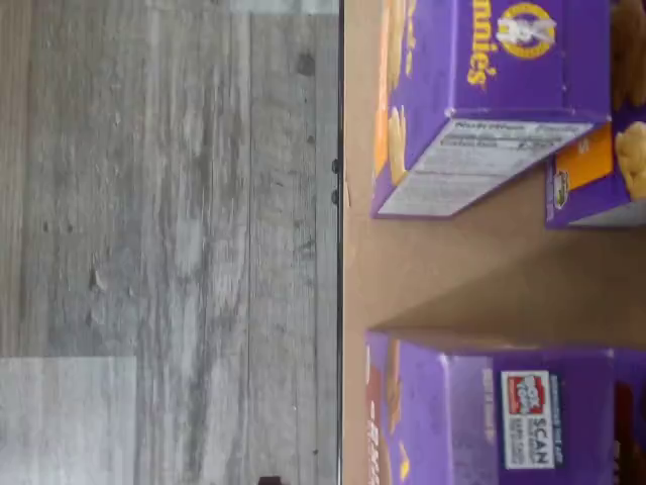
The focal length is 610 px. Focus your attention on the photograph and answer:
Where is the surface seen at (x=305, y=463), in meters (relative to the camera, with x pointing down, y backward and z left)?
(0.144, -0.420, 0.018)

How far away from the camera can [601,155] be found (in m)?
0.300

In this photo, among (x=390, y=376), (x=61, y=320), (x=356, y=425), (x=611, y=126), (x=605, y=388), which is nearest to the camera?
(x=605, y=388)

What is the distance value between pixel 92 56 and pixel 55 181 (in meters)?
0.094

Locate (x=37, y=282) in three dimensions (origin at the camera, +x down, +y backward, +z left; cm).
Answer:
(2.0, -42.3, 20.3)

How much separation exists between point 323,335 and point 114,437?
15.7cm

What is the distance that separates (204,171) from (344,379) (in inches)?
7.15

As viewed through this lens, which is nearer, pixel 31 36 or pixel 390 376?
pixel 390 376

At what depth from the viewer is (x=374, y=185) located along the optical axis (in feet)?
1.119

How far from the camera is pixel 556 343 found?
0.363 m

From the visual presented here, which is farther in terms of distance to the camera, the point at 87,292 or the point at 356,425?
the point at 87,292

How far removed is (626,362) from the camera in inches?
11.07

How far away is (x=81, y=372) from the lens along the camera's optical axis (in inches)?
16.47

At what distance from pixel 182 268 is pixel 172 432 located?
0.369 feet

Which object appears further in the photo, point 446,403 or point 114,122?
point 114,122

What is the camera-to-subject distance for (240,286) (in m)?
0.429

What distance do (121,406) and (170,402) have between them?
0.032 meters

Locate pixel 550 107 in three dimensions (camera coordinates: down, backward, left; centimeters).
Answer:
(-4.1, -17.0, -6.1)

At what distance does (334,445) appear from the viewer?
1.386ft

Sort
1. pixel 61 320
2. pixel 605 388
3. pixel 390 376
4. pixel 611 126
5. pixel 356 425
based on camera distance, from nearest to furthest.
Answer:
1. pixel 605 388
2. pixel 390 376
3. pixel 611 126
4. pixel 356 425
5. pixel 61 320

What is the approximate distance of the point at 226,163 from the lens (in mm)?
436

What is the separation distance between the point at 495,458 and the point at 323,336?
10.80 inches

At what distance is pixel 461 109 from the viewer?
17.1 cm
